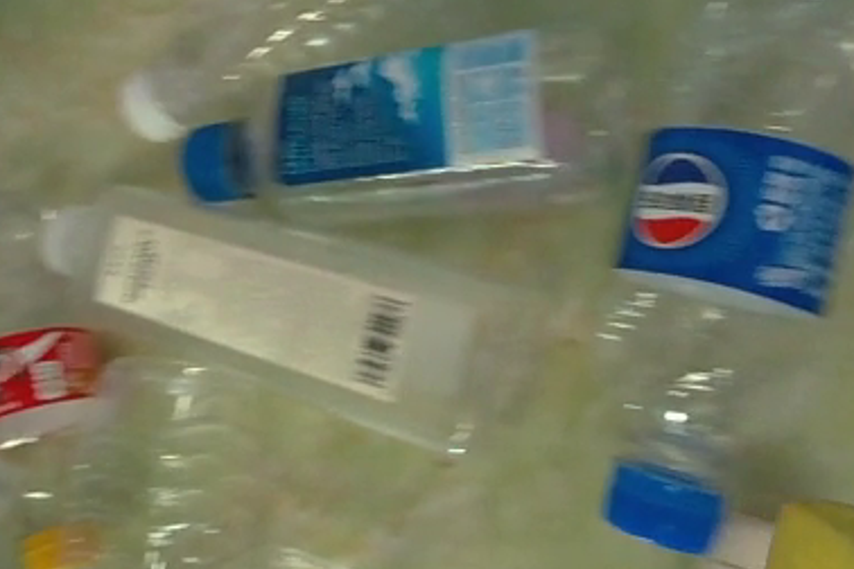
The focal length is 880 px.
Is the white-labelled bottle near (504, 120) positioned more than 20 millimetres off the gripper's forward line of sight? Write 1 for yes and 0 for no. 1
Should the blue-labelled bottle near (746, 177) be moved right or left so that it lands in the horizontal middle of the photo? Left
